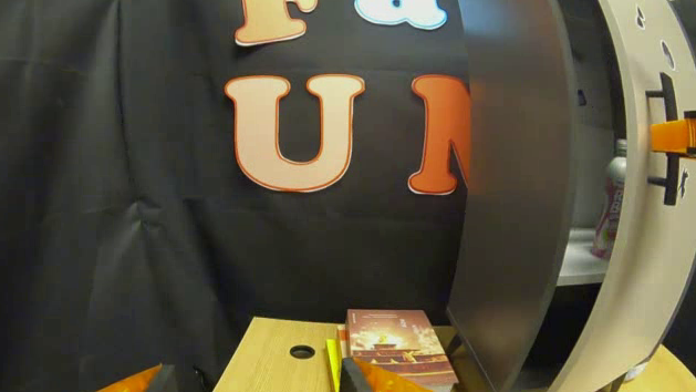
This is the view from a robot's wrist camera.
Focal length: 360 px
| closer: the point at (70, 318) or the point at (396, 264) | the point at (70, 318) |
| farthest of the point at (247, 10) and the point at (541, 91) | the point at (247, 10) |
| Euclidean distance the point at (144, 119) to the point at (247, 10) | 0.424 meters |
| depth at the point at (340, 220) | 0.867 meters |
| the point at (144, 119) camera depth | 0.763 meters |
